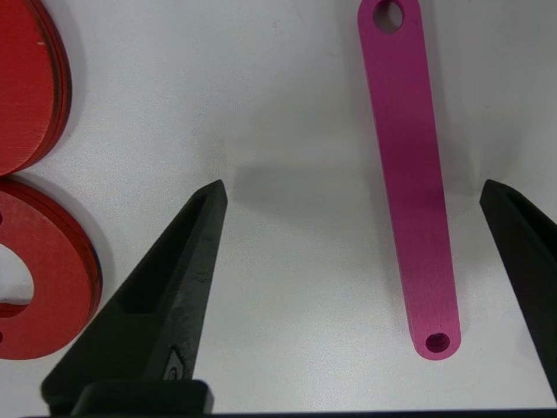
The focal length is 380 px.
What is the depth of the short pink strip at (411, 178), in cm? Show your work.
Actual size ≈ 1.8 cm
Edge pixels: (384, 182), (441, 174)
Size in pixels = √((441 - 384)² + (182 - 174)²) = 58 px
Depth = focal length × actual size / size in pixels = 380 × 1.8 / 58 = 11.8 cm
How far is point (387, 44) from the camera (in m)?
0.108
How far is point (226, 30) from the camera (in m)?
0.113
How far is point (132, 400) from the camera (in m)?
0.056
